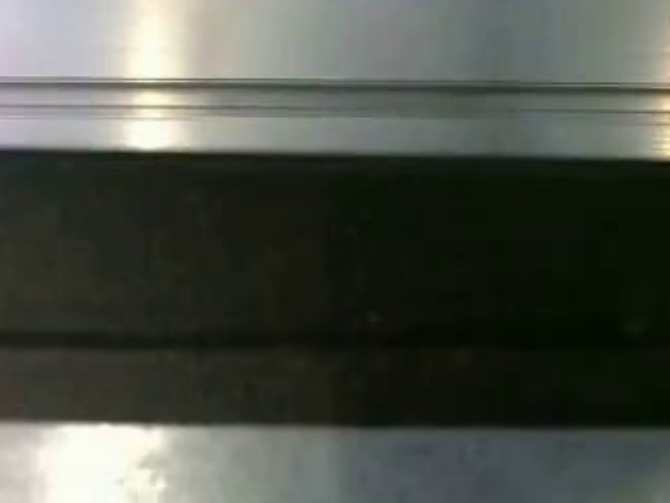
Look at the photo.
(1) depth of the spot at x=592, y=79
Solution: I'd estimate 8.5 in.
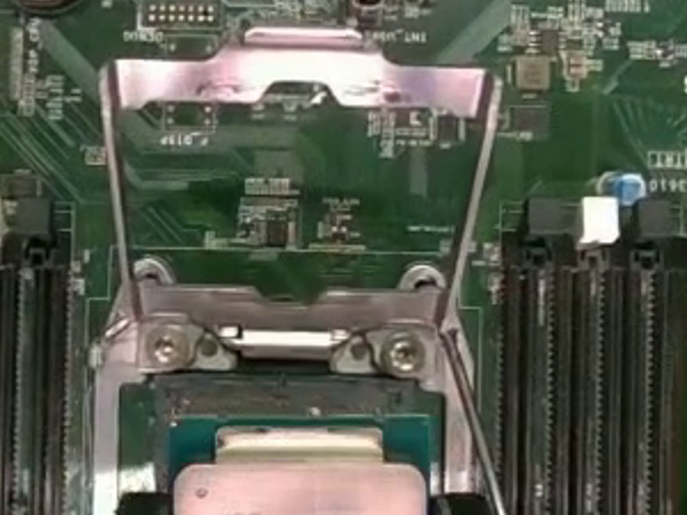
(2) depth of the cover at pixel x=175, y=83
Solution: I'd estimate 5.3 in.
